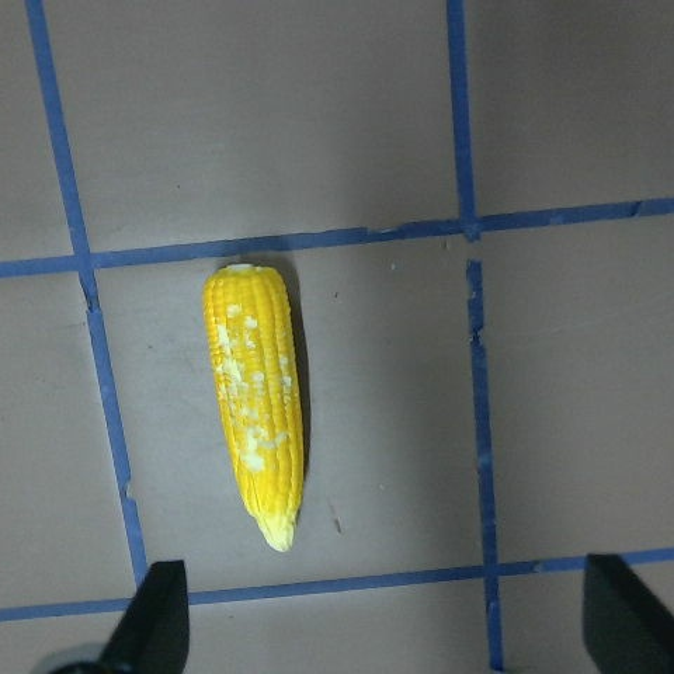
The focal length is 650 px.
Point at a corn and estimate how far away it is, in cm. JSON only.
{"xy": [246, 298], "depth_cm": 35.7}
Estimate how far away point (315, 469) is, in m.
0.432
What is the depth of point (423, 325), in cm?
41.0
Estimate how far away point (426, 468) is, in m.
0.433
